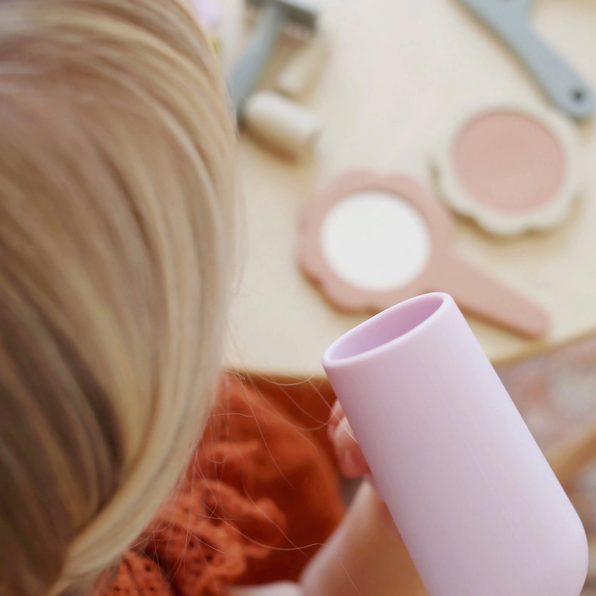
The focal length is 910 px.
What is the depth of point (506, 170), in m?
0.57
